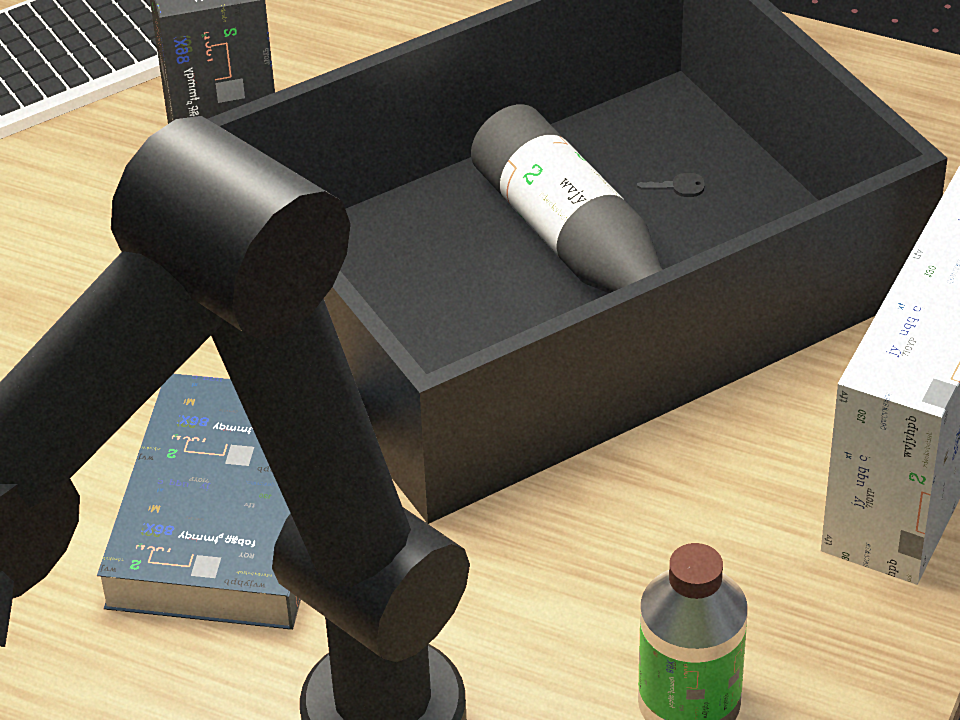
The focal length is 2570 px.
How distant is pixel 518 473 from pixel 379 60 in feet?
1.049

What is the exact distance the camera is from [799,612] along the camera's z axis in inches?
61.88

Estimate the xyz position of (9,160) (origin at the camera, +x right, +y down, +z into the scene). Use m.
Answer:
(-0.347, -0.147, 1.892)

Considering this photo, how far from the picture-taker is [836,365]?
1720 millimetres

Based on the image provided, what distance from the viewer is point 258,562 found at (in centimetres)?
156.9

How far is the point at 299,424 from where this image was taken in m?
1.247

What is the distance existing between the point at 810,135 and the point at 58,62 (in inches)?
22.55

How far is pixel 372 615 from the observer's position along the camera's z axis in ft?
4.478

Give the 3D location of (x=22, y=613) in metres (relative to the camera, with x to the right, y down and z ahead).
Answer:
(-0.283, 0.157, 1.588)

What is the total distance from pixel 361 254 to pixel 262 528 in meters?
0.286

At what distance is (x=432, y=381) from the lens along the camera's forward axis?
155.2 centimetres

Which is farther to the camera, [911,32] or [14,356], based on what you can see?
[911,32]

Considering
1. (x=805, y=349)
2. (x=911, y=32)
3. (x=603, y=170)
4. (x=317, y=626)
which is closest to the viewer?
(x=317, y=626)

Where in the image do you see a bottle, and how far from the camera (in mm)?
(564,199), 1757 mm

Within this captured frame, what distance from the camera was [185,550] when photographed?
5.174 feet

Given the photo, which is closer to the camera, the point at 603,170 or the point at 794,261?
the point at 794,261

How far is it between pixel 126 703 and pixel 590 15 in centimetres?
62.4

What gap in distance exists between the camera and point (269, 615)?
1.570 m

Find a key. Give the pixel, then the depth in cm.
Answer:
[679, 185], 184.3 cm
